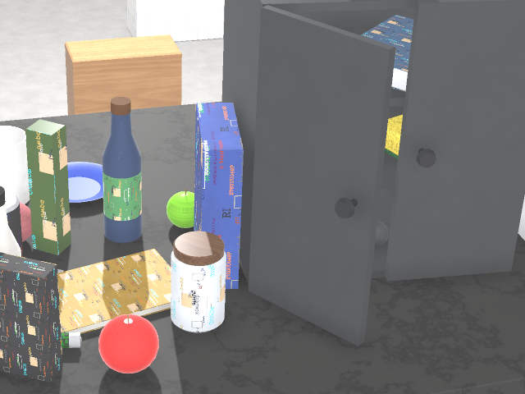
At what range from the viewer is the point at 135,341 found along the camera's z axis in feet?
4.924

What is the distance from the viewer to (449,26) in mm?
1563

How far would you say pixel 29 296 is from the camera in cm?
145.7

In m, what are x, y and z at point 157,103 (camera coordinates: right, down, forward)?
(-0.281, -0.253, 3.121)

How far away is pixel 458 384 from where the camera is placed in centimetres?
155.1

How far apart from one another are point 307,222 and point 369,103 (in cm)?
22.2

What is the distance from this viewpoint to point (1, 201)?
148.2 centimetres

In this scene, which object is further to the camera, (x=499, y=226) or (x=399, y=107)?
(x=399, y=107)

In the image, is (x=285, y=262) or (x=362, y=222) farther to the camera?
(x=285, y=262)

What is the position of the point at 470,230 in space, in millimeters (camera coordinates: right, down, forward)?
(312, 50, 1739)

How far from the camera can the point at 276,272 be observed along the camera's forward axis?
1663mm

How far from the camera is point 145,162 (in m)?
2.059

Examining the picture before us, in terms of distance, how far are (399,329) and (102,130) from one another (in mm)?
771

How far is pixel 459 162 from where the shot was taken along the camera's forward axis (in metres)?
1.674

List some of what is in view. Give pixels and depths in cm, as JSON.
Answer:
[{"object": "bottle", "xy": [121, 177], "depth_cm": 176.5}, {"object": "jar", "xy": [198, 281], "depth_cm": 157.6}]

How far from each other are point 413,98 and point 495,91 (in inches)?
4.74

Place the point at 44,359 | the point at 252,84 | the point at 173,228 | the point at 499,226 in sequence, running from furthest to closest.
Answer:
the point at 173,228 → the point at 499,226 → the point at 252,84 → the point at 44,359

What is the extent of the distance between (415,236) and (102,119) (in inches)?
29.18
